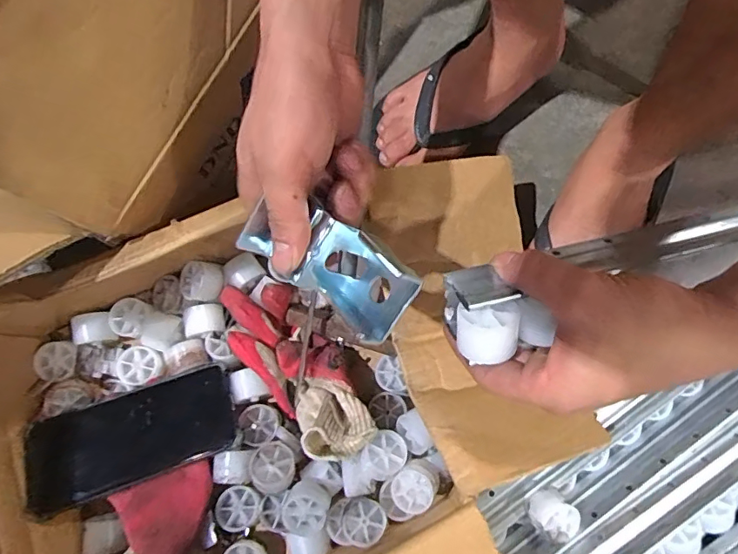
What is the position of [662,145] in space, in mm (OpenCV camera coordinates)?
(211, -94, 339)

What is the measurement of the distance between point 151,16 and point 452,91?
25.3 cm

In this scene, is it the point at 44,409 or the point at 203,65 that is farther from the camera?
the point at 44,409

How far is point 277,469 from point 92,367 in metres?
0.20

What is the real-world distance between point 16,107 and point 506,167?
0.34 m

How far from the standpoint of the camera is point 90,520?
17.65 inches

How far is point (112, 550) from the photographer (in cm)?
43.2

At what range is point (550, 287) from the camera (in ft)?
0.79

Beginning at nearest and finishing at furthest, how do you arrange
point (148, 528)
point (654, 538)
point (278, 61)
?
point (278, 61) → point (654, 538) → point (148, 528)

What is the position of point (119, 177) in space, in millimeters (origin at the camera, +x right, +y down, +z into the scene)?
(-176, -71, 369)

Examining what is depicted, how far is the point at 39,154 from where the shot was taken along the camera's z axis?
1.087 ft

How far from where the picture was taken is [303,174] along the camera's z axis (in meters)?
0.26

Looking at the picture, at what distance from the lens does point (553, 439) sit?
1.169 ft

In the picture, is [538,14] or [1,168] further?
[538,14]

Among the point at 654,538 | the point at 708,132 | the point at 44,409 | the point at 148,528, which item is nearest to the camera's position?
the point at 708,132

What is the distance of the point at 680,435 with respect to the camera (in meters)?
0.40

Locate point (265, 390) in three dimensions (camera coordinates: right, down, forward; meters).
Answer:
(-0.090, 0.101, 0.452)

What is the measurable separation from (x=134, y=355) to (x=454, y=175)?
0.33 metres

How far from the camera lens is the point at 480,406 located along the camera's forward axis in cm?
37.4

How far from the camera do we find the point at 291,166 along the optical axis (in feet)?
0.84

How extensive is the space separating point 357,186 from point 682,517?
13.75 inches

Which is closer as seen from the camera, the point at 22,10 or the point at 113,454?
the point at 22,10

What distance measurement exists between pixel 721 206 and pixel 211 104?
0.49m
